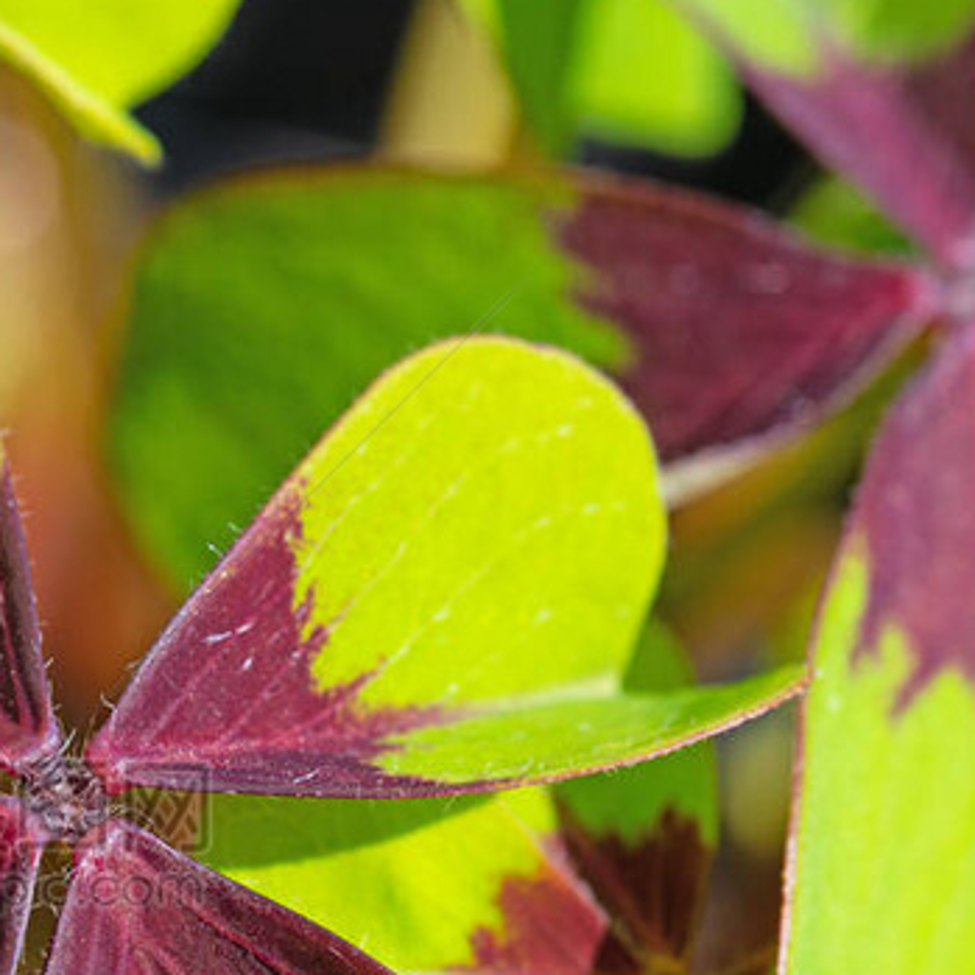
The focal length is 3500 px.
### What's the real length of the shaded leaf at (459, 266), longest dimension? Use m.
0.03

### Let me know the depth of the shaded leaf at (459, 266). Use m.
0.12

